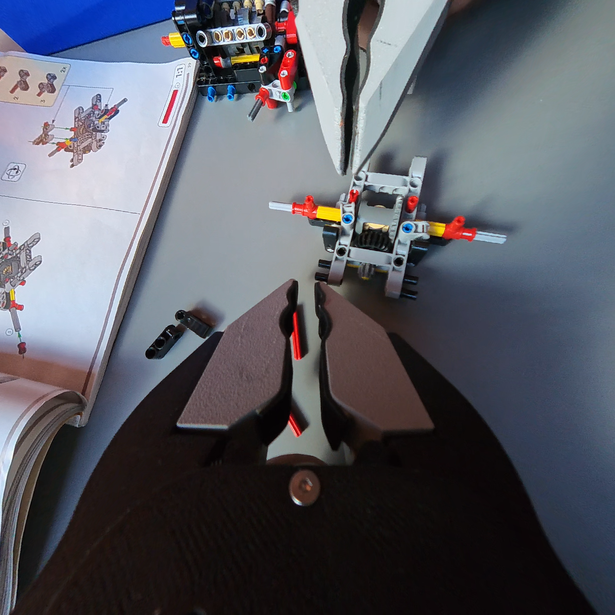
depth of pixel (573, 169)
Answer: About 16.1 centimeters
Could you estimate how far the small grey frame assembly located at (376, 233) is from the camera?
Answer: About 14.5 centimeters
Compare the depth of pixel (150, 397) and the open instruction booklet located at (83, 199); which is closer to the camera?
Answer: Pixel (150, 397)
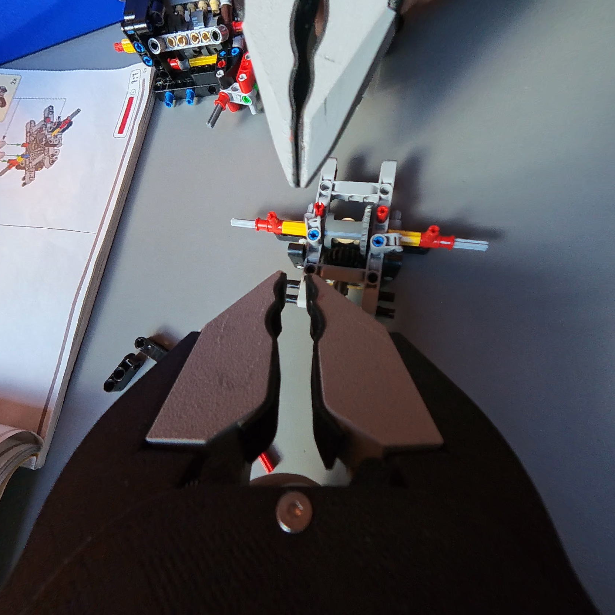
depth of the grey table located at (518, 333)
Answer: About 15.5 centimeters
Could you estimate how far the open instruction booklet located at (38, 179) is from the camera?
Answer: About 20.2 centimeters
Compare the depth of pixel (169, 318) and the small grey gear assembly located at (346, 233); which is closer to the camera?
Answer: The small grey gear assembly located at (346, 233)
